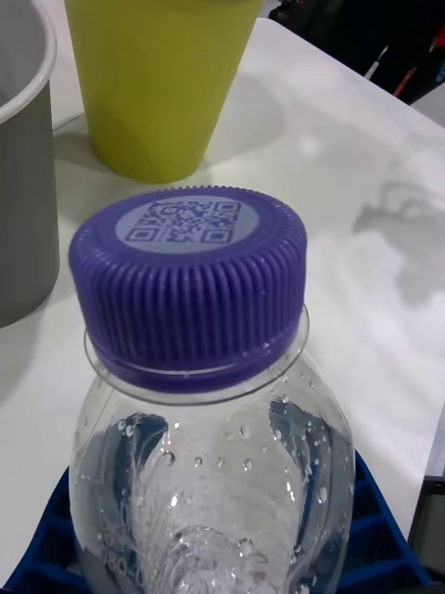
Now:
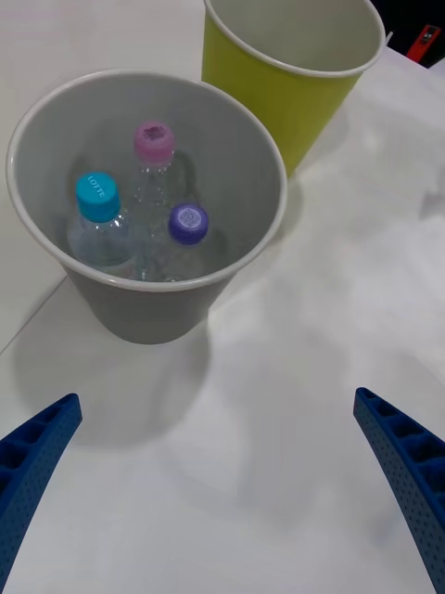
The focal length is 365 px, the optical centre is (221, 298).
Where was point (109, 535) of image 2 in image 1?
out of view
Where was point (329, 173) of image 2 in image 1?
[250, 170]
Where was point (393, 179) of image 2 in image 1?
[327, 187]
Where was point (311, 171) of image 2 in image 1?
[228, 165]
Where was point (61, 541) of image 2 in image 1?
out of view
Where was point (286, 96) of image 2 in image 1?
[138, 23]
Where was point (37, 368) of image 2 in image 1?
out of view
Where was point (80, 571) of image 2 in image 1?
out of view
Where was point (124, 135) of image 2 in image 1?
out of view
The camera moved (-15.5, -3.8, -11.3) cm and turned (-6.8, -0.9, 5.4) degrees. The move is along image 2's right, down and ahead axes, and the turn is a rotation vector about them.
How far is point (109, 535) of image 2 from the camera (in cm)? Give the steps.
Same point in image 1: out of view, so can't triangulate
Depth by eye ≈ 36.8 cm
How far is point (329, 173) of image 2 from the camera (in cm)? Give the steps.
Same point in image 1: (250, 170)
Lens distortion: small
Corrected for the turn = (250, 170) rotated by (6.8, 0.9, -5.4) degrees = (242, 116)
Parallax in x = 242 - 329 = -87 px
Pixels from centre = 242 - 221 = 21 px
Depth = (focal length · move right - pixels from centre · move ahead) / parallax = (365 · (-15.5) - 21 · (-11.3)) / (-87) = (-5657.5 - (-237.3)) / (-87) = -5420.2 / (-87) = 62.3 cm
